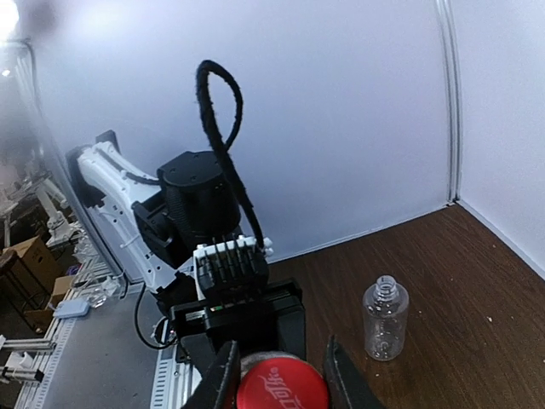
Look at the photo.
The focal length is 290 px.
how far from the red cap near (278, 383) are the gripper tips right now Distance is 14 mm.
